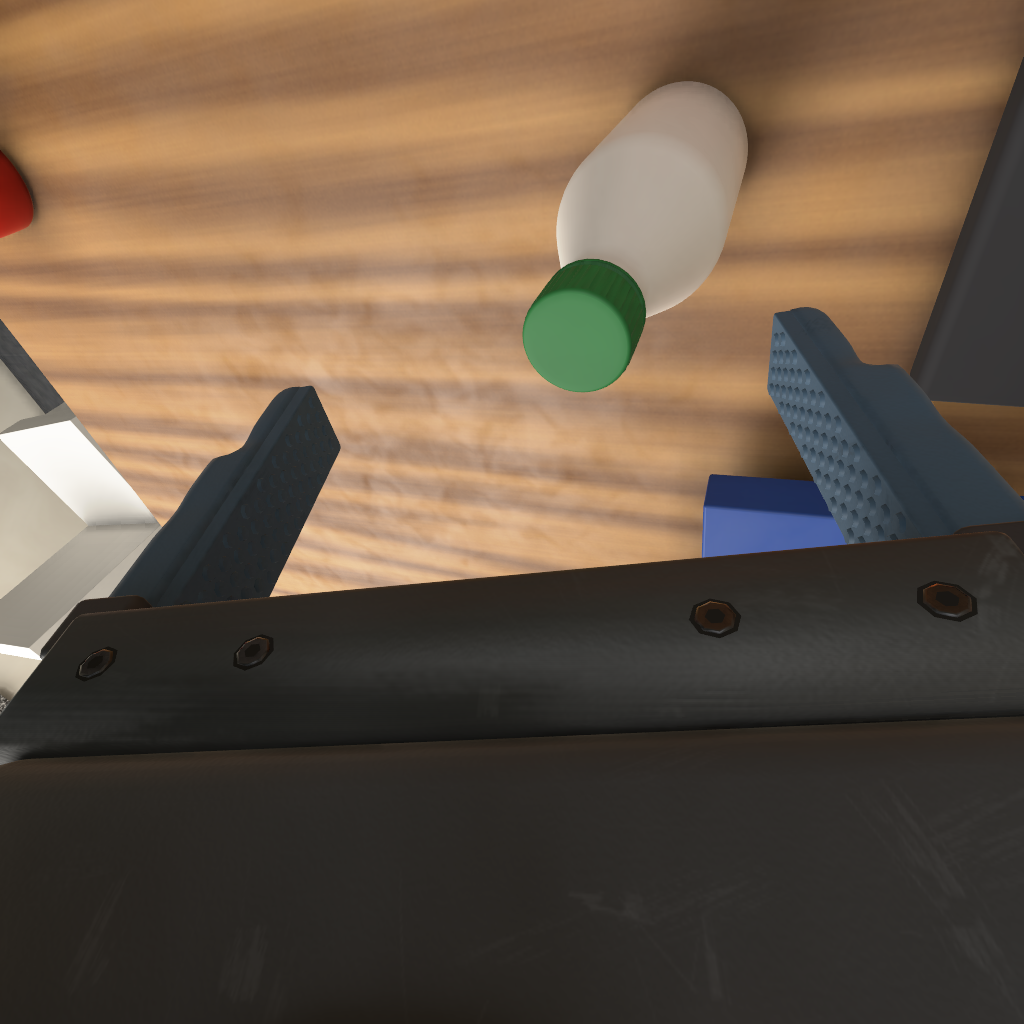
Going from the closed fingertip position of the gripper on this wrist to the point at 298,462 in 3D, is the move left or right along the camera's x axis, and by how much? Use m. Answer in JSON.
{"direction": "left", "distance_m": 0.056}

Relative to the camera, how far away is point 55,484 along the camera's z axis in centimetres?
178.1

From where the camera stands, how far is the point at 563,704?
0.055 meters

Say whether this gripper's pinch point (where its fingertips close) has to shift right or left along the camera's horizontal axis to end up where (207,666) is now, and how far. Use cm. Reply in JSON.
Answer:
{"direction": "left", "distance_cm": 4.0}

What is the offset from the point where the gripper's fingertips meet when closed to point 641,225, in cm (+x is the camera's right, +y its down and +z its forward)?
(3.2, -5.2, 2.5)

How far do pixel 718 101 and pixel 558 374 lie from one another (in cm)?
16.3

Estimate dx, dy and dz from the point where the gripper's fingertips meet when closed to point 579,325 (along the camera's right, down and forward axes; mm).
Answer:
(12, -16, 3)

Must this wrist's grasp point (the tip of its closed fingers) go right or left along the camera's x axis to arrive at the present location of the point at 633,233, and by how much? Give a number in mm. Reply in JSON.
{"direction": "right", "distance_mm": 29}

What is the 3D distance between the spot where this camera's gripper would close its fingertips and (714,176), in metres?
0.107

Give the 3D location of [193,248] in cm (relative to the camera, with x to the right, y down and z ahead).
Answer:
(-21.8, -18.1, 41.0)

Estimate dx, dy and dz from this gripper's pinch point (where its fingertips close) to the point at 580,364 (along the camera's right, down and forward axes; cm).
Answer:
(1.3, -0.8, 1.1)

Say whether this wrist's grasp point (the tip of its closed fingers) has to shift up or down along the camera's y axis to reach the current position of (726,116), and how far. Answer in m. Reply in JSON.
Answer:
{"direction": "up", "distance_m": 0.124}

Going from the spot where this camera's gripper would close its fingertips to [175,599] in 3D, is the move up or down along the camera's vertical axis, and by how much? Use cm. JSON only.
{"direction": "down", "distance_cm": 4.6}

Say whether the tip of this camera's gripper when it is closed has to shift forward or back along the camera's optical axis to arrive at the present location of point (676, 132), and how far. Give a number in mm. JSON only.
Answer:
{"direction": "forward", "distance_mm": 46}

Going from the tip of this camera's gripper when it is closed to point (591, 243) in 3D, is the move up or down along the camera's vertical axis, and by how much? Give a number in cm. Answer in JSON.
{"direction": "up", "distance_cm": 4.7}

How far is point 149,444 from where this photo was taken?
59.6 cm

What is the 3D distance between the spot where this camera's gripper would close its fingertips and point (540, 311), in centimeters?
2.1

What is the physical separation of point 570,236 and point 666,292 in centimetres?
3.5

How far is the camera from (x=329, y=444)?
0.157 meters
